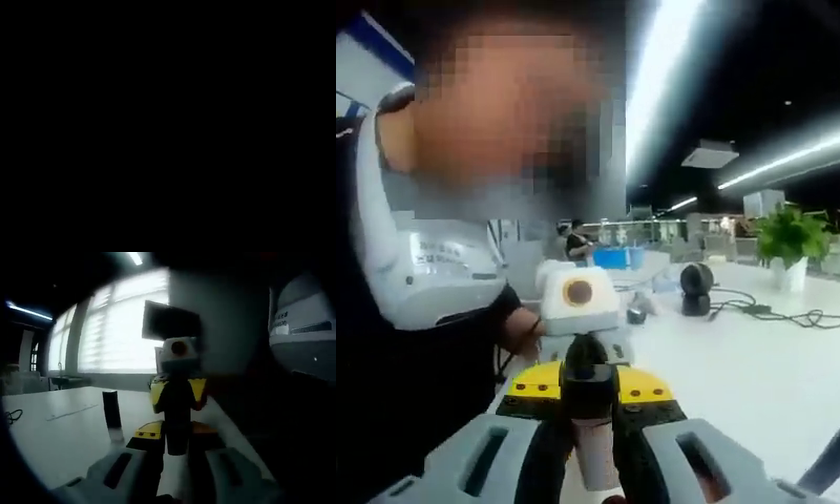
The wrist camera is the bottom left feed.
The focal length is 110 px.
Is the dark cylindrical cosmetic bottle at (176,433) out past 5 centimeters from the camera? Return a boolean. True
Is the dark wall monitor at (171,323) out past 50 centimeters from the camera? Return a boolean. True
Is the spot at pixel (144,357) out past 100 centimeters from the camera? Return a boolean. True
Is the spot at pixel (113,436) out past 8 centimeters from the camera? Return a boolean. True
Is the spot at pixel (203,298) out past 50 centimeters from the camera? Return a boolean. True
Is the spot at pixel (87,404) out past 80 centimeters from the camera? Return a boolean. False
